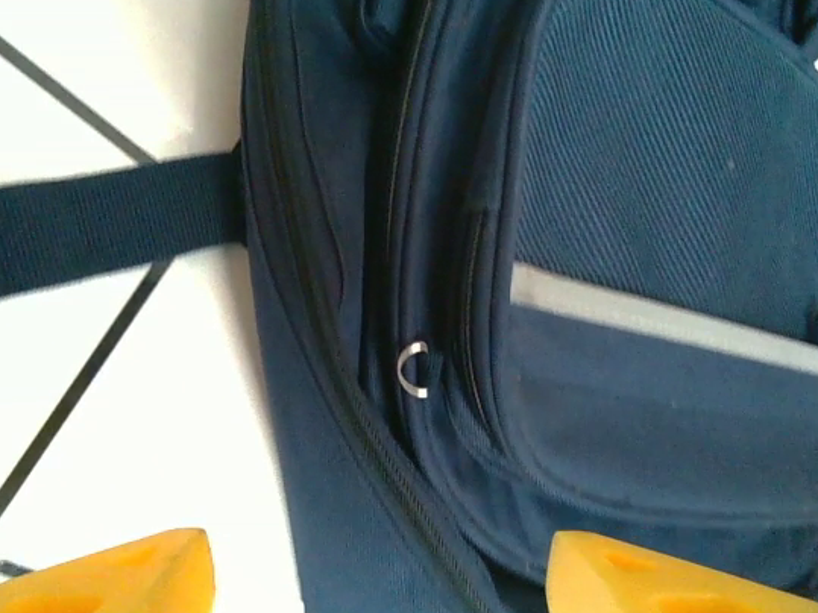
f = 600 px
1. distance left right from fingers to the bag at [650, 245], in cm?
Right 8.0 centimeters.
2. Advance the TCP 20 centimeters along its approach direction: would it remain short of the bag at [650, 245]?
No.
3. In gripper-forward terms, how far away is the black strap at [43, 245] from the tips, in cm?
About 6.6 centimeters.
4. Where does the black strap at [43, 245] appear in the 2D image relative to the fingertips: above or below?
Above.
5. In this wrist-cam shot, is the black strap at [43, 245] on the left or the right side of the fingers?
Left.
